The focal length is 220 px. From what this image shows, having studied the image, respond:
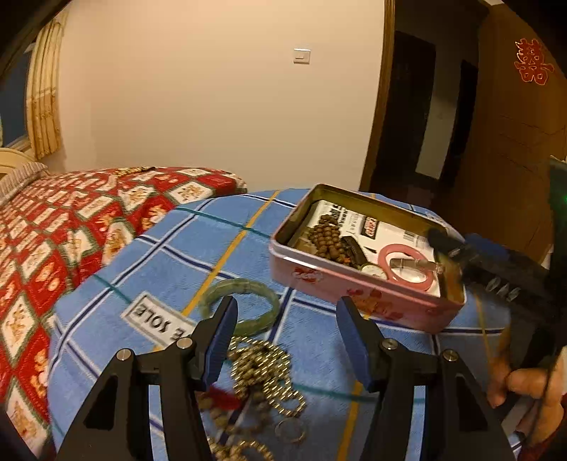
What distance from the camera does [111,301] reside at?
5.78 inches

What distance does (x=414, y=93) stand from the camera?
1.813 m

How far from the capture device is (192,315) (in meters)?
0.170

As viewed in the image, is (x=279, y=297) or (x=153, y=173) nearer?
(x=279, y=297)

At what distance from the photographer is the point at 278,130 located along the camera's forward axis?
3.732ft

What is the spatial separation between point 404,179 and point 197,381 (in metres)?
3.111

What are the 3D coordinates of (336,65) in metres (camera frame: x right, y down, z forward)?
(0.267, -0.950, 0.843)

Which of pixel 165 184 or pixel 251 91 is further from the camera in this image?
pixel 251 91

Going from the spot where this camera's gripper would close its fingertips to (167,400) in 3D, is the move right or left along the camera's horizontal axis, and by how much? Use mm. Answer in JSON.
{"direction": "left", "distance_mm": 35}

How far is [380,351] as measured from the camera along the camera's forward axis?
0.235 feet

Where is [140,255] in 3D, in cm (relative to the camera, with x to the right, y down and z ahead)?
(-15.9, 1.2, 20.1)

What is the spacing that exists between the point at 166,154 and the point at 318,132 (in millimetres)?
1078

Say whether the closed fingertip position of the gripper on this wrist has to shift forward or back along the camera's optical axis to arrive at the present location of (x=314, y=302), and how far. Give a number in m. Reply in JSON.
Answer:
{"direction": "forward", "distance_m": 0.066}

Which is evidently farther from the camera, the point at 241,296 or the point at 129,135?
the point at 129,135

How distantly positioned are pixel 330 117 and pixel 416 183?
2.152 meters

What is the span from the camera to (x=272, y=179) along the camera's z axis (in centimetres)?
134.1

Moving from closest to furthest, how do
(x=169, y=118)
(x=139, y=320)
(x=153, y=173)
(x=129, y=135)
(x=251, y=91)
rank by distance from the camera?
(x=139, y=320) → (x=153, y=173) → (x=251, y=91) → (x=169, y=118) → (x=129, y=135)

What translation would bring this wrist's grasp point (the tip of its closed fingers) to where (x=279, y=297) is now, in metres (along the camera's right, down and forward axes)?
(-0.006, 0.014, 0.067)

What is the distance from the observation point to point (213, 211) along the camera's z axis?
280mm

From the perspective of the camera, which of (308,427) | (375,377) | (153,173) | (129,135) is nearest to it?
(375,377)

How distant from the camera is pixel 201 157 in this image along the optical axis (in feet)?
4.309

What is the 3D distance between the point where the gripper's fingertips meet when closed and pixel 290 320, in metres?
0.057

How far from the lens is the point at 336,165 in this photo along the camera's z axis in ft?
3.965

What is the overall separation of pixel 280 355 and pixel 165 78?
5.399ft

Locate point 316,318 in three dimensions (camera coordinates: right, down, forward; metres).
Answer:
(0.027, 0.064, 0.181)

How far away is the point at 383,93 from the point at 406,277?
45.08 inches

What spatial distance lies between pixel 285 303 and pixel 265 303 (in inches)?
0.71
